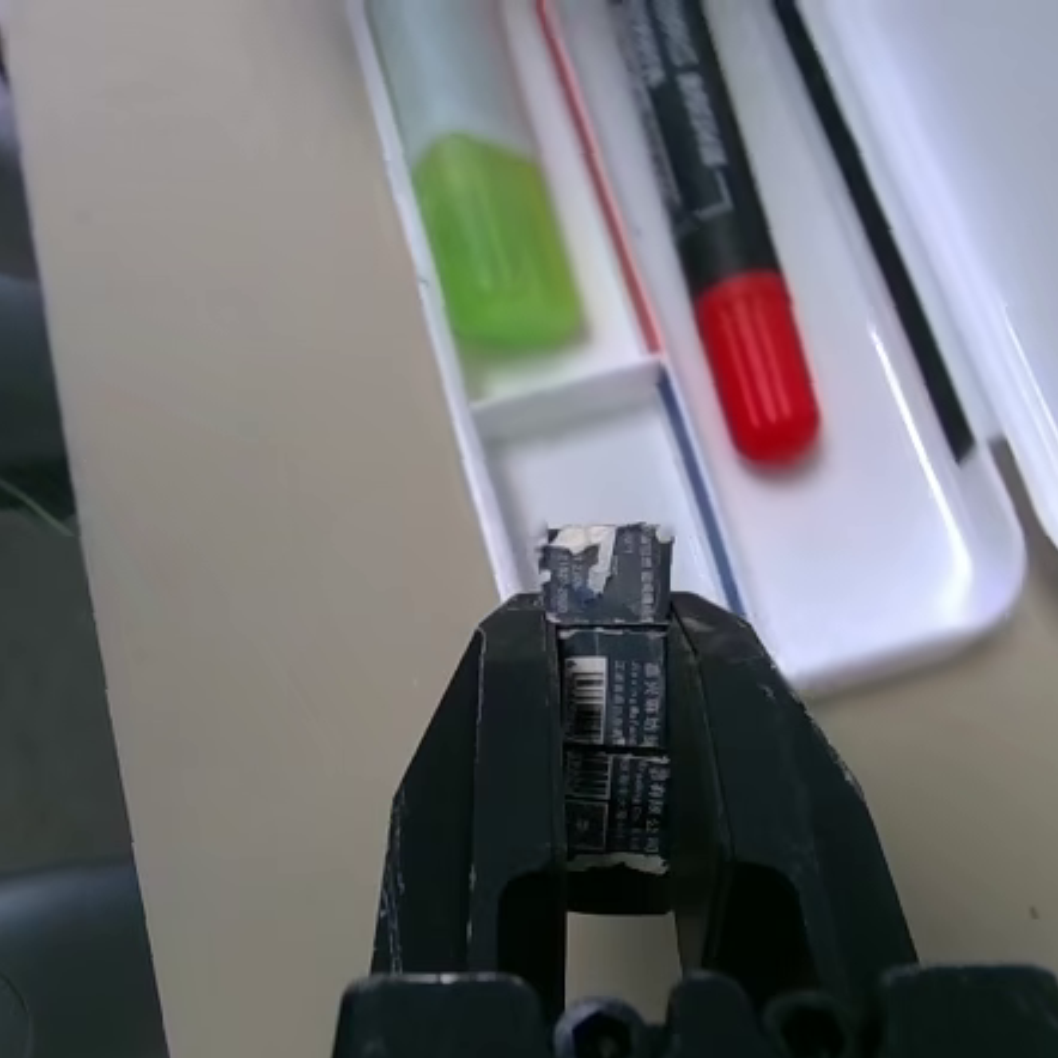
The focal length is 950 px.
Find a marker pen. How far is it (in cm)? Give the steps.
Position in the image: (750, 336)
Opposite edges: (676, 238), (761, 214)
Size in pixels = √((761 − 676)² + (238 − 214)²) = 88 px
Real size ≈ 1.6 cm
Distance from the camera = focal length × real size / size in pixels = 950 × 1.6 / 88 = 17.3 cm
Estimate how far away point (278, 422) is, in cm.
18.1
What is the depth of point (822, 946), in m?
0.072
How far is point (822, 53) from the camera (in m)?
0.186
